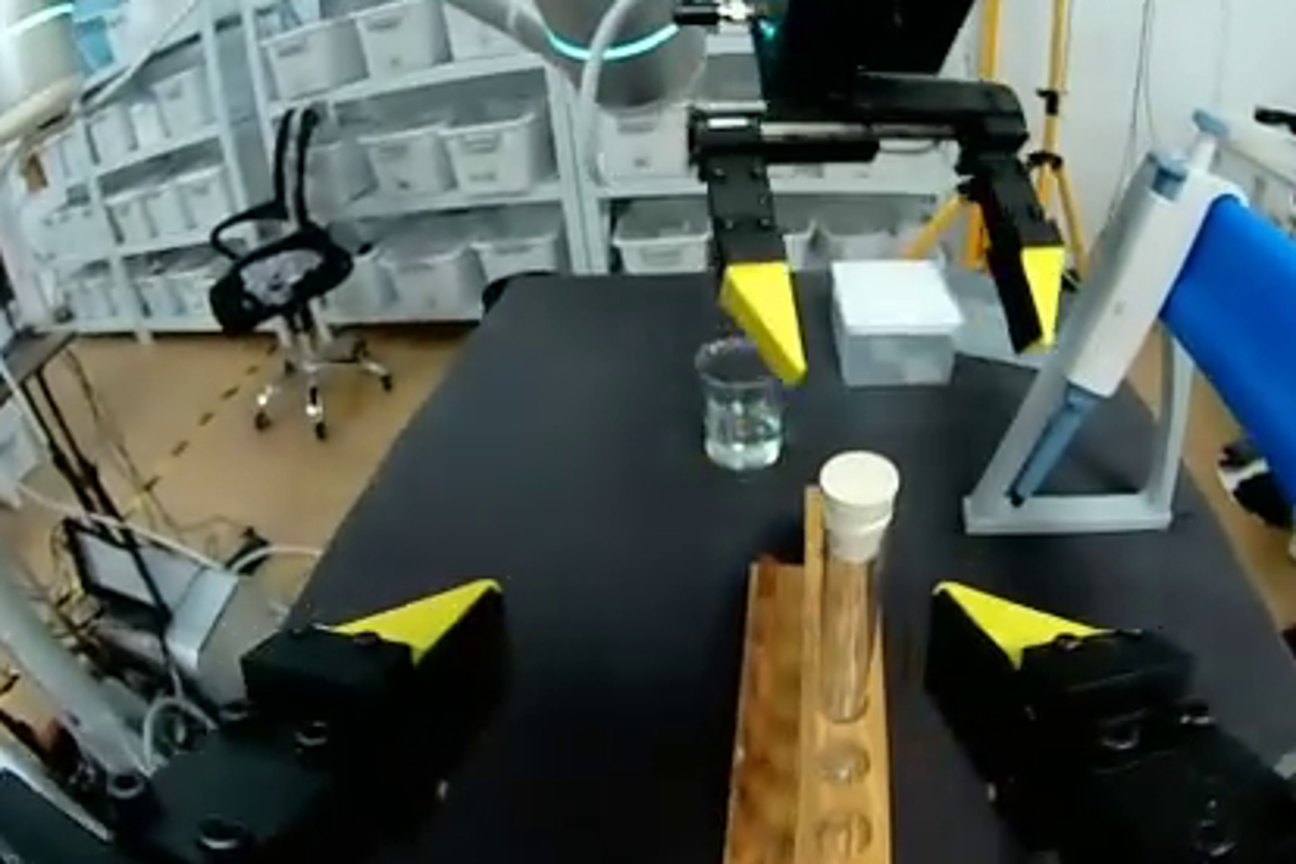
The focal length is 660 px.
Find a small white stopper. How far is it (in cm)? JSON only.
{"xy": [856, 486], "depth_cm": 17.1}
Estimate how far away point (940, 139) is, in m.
0.24
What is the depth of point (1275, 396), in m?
0.17
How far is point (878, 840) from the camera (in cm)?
18.9
